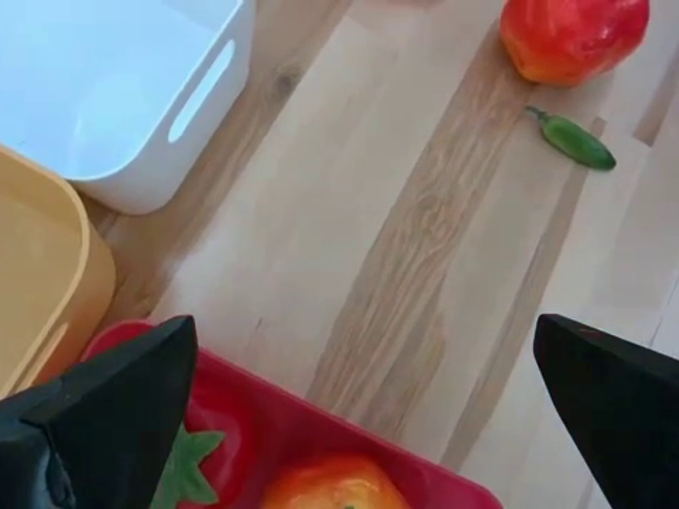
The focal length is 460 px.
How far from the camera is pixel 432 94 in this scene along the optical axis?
0.296 m

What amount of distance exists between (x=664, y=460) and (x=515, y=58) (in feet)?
0.897

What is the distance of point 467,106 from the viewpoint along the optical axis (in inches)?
11.74

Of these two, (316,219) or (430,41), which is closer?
(316,219)

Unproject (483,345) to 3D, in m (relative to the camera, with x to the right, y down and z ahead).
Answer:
(0.084, 0.053, 0.270)

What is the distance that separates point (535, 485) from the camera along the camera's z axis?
25.9cm

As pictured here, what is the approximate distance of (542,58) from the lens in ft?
0.889

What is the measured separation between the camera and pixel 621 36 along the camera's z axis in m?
0.261

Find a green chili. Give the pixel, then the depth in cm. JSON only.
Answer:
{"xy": [575, 140], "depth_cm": 29.6}

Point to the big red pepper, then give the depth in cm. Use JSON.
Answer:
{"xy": [573, 36], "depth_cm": 25.7}

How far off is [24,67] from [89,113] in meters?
0.047

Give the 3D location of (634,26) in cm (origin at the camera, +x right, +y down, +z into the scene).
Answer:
(16.5, -12.8, 26.1)

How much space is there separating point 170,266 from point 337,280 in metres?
0.094

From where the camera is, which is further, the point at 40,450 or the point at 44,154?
the point at 44,154

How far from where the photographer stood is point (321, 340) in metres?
0.256

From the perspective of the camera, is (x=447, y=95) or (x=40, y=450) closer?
(x=40, y=450)

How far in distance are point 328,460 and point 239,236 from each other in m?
0.129

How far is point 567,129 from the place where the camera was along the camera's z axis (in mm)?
295

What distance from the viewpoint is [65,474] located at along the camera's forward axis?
0.200ft
